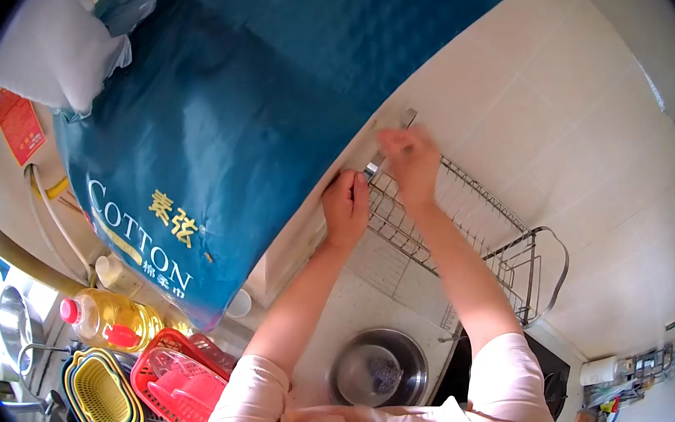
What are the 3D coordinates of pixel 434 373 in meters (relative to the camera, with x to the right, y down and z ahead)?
(0.254, 0.426, 0.531)

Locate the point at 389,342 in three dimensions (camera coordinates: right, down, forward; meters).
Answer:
(0.117, 0.301, 0.515)

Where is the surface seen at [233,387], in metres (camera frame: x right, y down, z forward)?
(-0.128, 0.210, 0.233)

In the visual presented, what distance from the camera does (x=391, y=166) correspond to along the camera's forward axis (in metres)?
0.323

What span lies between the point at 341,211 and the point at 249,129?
10.62 inches

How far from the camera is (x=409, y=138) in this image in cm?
30.3

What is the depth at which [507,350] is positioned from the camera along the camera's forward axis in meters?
0.207

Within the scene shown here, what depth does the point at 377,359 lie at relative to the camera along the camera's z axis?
0.472m

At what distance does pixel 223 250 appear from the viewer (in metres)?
0.075

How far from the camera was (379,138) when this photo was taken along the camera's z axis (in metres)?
0.333

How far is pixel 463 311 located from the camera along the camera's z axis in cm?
28.0

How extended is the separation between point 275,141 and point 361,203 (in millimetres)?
265

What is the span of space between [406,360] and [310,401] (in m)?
0.239

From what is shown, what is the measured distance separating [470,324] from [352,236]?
20.0 centimetres

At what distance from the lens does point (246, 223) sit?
0.070 m

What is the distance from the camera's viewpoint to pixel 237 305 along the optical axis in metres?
0.453

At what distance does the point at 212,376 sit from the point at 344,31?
43.8 cm
